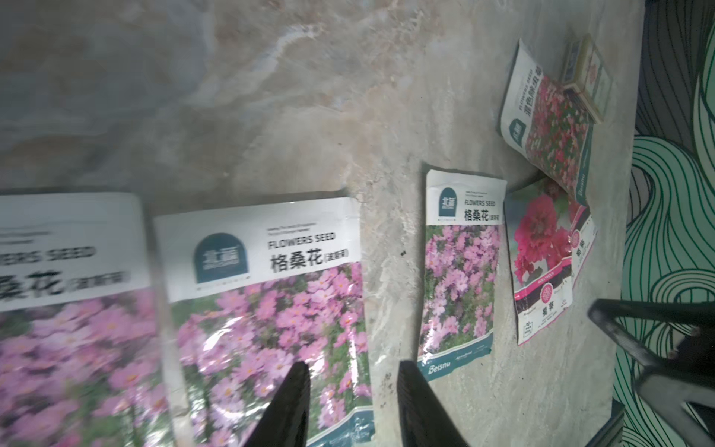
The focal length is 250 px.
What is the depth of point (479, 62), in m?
0.229
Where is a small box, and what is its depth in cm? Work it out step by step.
Location: (587, 78)
Endpoints: (568, 45), (605, 113)
Size in pixels = √((605 - 568)² + (113 - 45)²) = 77 px
Real size ≈ 9.6 cm
Depth = focal length × real size / size in pixels = 250 × 9.6 / 77 = 31.2 cm
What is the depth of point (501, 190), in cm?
25.5
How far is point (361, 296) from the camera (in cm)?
18.2
